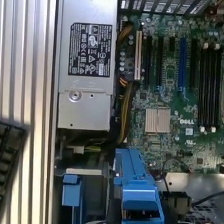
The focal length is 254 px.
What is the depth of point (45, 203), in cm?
47.1
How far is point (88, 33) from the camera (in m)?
0.307
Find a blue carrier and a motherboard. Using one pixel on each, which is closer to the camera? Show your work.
Blue carrier: pixel (138, 208), depth ≈ 12.6 cm
Motherboard: pixel (203, 81), depth ≈ 46.3 cm
Comparison: 12.6 < 46.3
Closer to the camera: blue carrier
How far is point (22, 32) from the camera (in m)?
0.470
